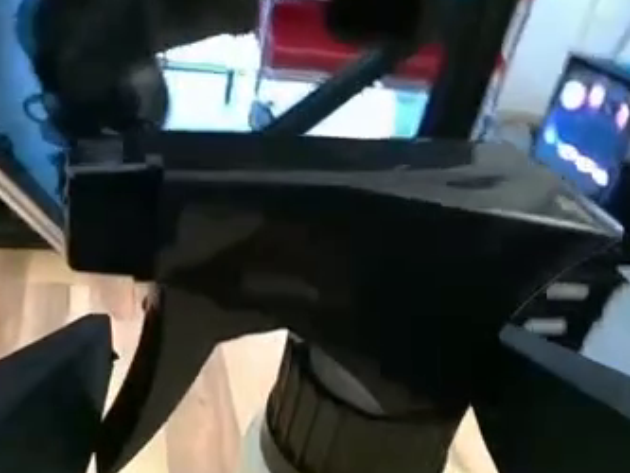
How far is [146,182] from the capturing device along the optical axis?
7.6 cm

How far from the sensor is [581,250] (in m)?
0.09

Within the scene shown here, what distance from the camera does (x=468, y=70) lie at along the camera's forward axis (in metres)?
0.53

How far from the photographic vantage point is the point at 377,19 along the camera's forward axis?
21.0cm

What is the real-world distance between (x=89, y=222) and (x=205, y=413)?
327 mm

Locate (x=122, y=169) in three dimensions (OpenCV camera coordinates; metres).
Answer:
(-0.024, -0.008, 0.075)

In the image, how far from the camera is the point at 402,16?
0.21m

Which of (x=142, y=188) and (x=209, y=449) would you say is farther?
(x=209, y=449)

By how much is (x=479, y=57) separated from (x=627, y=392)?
484 millimetres

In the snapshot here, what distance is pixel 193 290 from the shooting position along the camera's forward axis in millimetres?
85

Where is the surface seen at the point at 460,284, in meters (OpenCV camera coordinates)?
(0.020, 0.007, 0.089)

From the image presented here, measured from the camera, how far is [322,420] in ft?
0.33

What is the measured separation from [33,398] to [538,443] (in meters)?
0.07

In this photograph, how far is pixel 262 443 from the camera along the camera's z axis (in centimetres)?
11.4

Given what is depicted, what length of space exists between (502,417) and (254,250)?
0.148 feet

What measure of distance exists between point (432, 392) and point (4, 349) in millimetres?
359

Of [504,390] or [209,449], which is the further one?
[209,449]

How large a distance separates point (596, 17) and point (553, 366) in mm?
3233

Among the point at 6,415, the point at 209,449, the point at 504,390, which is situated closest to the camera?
the point at 6,415

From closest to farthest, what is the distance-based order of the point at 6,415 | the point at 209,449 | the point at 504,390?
the point at 6,415 < the point at 504,390 < the point at 209,449

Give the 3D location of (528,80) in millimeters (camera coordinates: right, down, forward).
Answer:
(983, -730, 3011)

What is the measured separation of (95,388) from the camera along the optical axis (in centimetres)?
8.3
